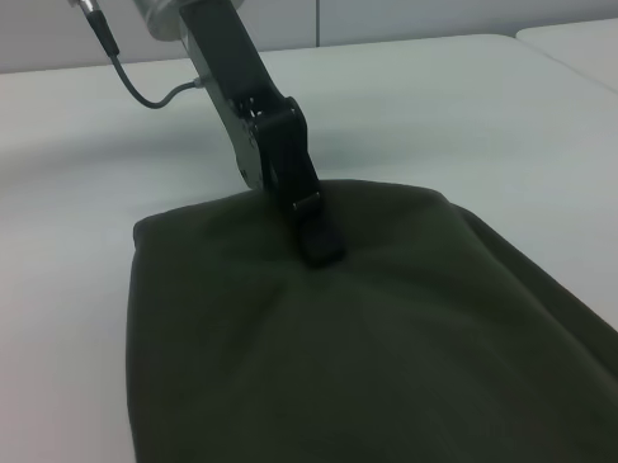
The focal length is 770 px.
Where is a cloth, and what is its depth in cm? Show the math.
Location: (430, 349)
Edge pixels: (128, 322), (603, 322)
Span in the image = 603 - 128 = 475 px
True span ≈ 22.1 cm
Depth = focal length × true span / span in the image = 770 × 22.1 / 475 = 35.8 cm
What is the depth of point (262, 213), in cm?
44.5
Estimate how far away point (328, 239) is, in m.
0.401
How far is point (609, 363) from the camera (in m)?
0.333
